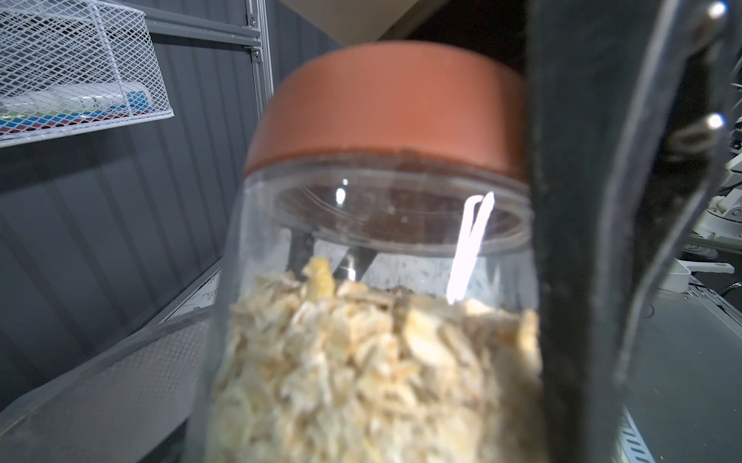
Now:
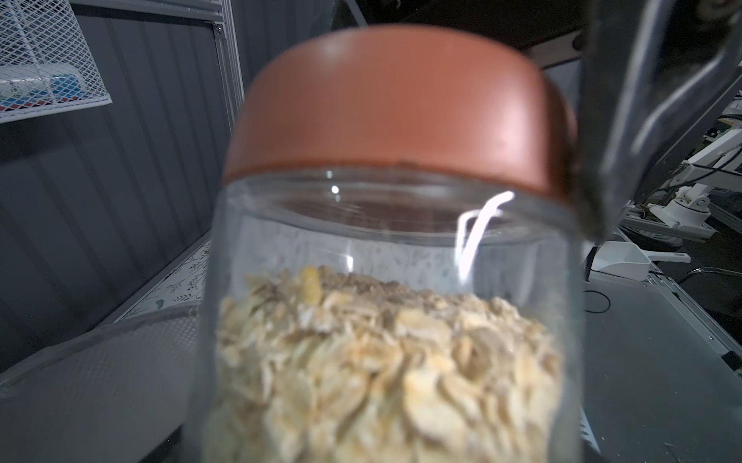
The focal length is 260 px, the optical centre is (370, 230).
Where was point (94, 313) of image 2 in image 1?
[137, 319]
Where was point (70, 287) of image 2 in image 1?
[118, 292]
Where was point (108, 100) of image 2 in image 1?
[171, 113]
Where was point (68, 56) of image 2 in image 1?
[142, 74]
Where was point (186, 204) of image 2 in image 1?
[221, 215]
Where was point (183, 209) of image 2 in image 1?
[218, 220]
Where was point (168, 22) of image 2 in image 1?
[214, 48]
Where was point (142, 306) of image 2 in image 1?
[181, 312]
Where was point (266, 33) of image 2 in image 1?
[299, 56]
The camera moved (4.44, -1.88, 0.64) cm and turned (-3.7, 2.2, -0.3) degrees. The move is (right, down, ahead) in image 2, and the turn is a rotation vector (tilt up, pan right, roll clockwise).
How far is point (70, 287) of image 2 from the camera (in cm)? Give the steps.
Match in image 1: (118, 292)
Lens distortion: small
Without the rotation = (118, 292) rotated by (3.7, -2.2, 0.3) degrees = (101, 275)
Shift in x = 101 - 70 = 31 px
Pixels from centre = 101 - 370 = -269 px
Depth = (focal length * move right - pixels from centre * move ahead) / shift = (260 * 4.44 - (-269) * 0.64) / 31 = (1154.4 - (-172.16)) / 31 = 1326.56 / 31 = 42.8 cm
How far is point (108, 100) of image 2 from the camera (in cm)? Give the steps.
Match in image 1: (171, 113)
Lens distortion: small
Without the rotation = (171, 113) rotated by (3.7, -2.2, 0.3) degrees = (148, 87)
Shift in x = 148 - 108 = 40 px
Pixels from centre = 148 - 370 = -222 px
Depth = (focal length * move right - pixels from centre * move ahead) / shift = (260 * 4.44 - (-222) * 0.64) / 40 = (1154.4 - (-142.08)) / 40 = 1296.48 / 40 = 32.4 cm
